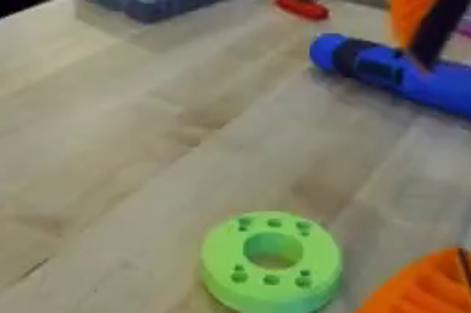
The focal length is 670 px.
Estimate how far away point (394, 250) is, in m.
0.472
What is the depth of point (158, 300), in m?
0.406
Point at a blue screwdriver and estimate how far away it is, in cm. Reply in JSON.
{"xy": [460, 89], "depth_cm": 62.1}
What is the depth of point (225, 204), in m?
0.495
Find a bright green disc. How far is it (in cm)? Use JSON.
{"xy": [271, 267], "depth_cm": 43.3}
